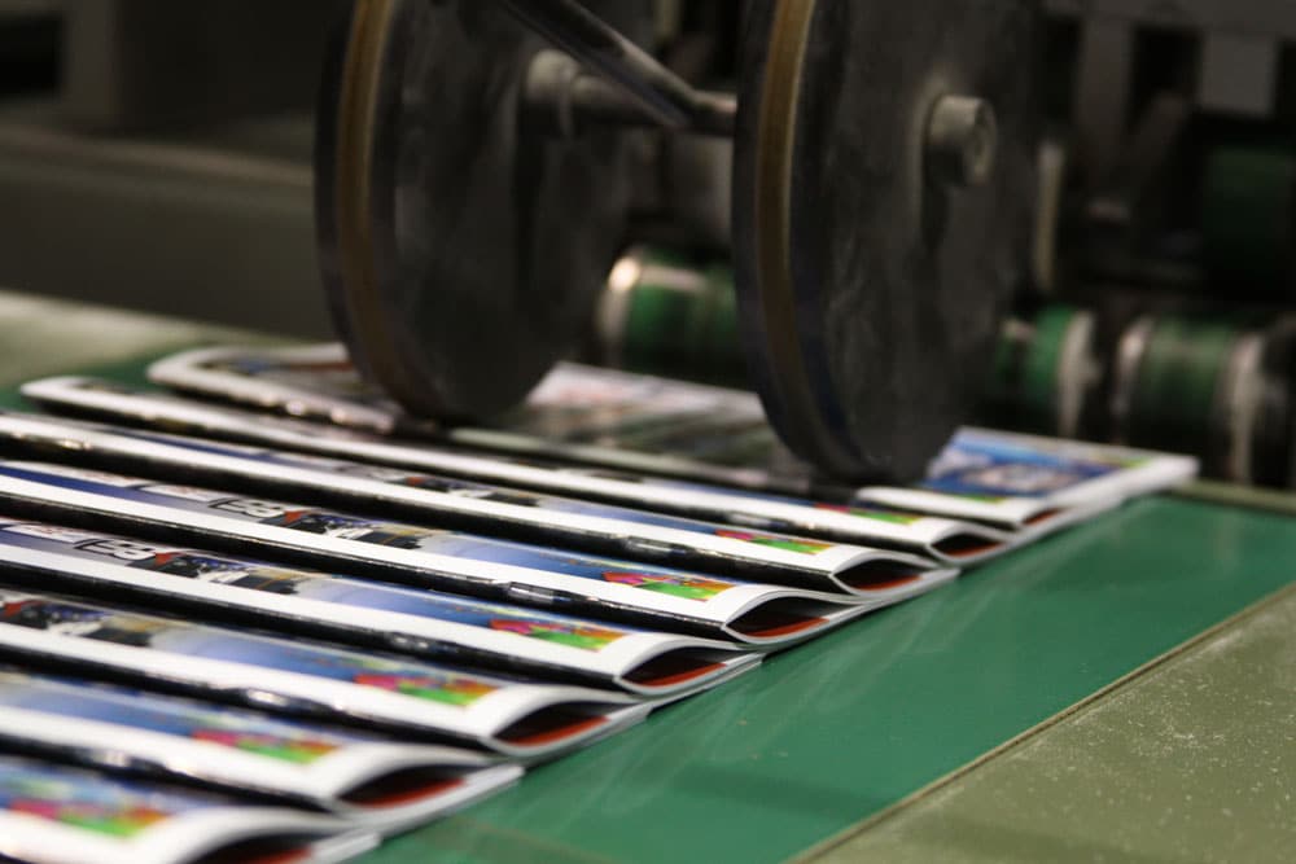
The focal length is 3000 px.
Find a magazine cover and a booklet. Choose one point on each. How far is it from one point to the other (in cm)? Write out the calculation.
Magazine cover: pixel (695, 439), depth ≈ 81.6 cm
Booklet: pixel (528, 478), depth ≈ 74.8 cm
Difference across the image ≈ 4.4 cm
Depth difference = 81.6 − 74.8 = 6.8 cm
Straight-line distance = √(difference across the image² + depth difference²) = √(4.4² + 6.8²) = 8.1 cm
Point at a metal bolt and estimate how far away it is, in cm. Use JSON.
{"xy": [962, 141], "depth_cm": 73.9}
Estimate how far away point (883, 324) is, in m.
0.74
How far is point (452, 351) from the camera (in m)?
0.78
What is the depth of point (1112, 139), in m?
1.03
